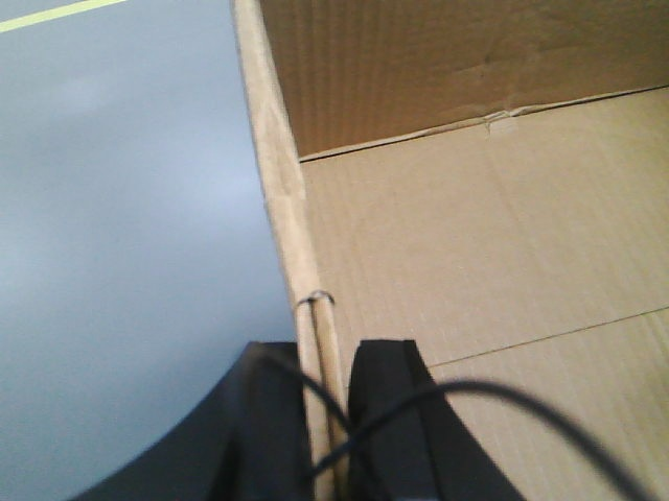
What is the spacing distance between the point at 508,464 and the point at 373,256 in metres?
0.129

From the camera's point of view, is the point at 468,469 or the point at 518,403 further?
the point at 518,403

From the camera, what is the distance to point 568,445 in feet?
0.858

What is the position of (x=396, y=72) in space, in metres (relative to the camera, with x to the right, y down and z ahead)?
(0.041, -0.087, 0.288)

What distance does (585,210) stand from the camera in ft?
1.069

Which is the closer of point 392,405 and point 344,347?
point 392,405

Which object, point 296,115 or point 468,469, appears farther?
point 296,115

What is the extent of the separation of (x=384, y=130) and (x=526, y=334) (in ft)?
0.490

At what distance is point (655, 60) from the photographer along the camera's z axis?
1.063ft

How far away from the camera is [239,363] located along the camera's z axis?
0.090m

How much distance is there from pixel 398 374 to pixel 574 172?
291 millimetres

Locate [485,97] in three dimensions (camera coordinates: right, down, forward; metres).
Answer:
(0.103, -0.082, 0.326)

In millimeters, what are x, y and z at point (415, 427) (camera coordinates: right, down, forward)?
(14, 30, 78)

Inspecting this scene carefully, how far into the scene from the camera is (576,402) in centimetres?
27.1

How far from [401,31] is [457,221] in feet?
0.397

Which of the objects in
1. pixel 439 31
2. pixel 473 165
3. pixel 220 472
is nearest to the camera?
pixel 220 472

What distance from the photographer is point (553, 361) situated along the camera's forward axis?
0.282 m

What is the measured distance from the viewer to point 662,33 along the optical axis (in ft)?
0.984

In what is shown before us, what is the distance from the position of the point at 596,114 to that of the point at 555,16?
0.109 m

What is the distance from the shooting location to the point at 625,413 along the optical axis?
0.880ft

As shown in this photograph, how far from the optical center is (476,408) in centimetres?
27.0

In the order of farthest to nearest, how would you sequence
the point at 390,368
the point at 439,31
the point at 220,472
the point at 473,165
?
the point at 473,165
the point at 439,31
the point at 390,368
the point at 220,472

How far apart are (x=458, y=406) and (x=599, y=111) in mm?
226
